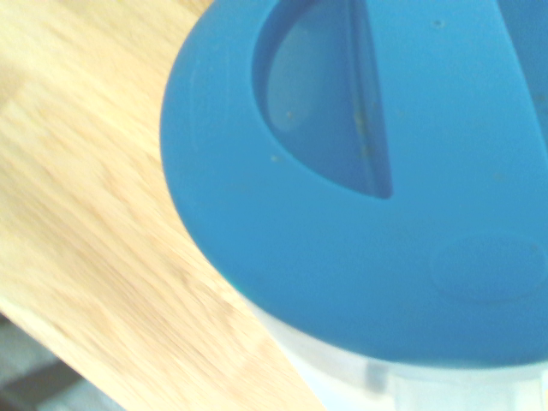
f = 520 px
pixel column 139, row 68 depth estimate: 15.1 in
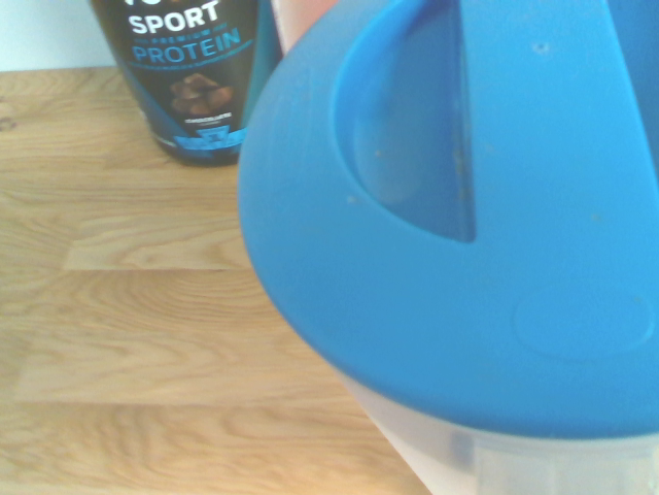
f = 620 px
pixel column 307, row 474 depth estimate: 15.4 in
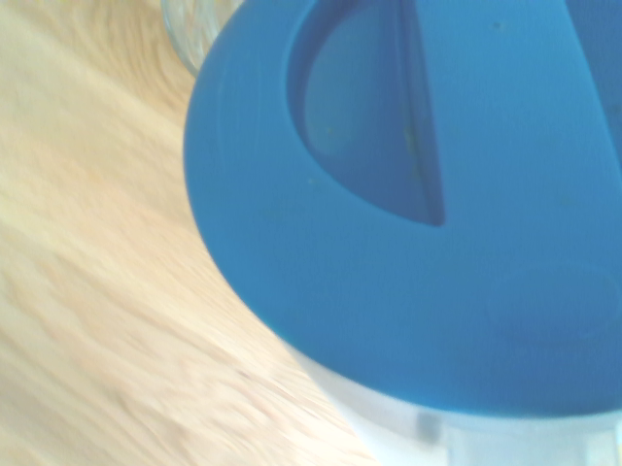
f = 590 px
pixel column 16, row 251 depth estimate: 13.7 in
